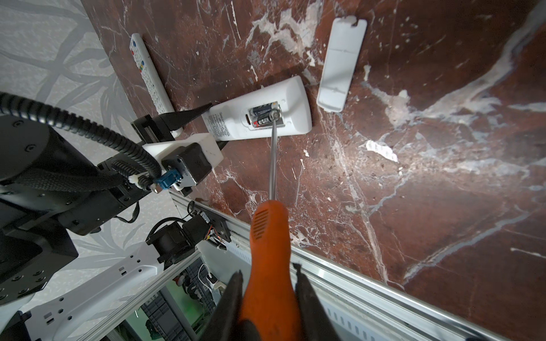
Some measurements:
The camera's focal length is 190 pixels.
### Camera-wise, the loose white battery cover near (340, 62) or the white remote control near (292, 97), which is closer?
the loose white battery cover

### What depth does the camera see the table near (443, 207) at?
about 14.5 cm

### Tell me the width of the loose white battery cover near (340, 62) in the real world.
about 2.4 cm

### Can you estimate how far the loose white battery cover near (340, 62) is from the table near (443, 207)?
about 12.9 cm

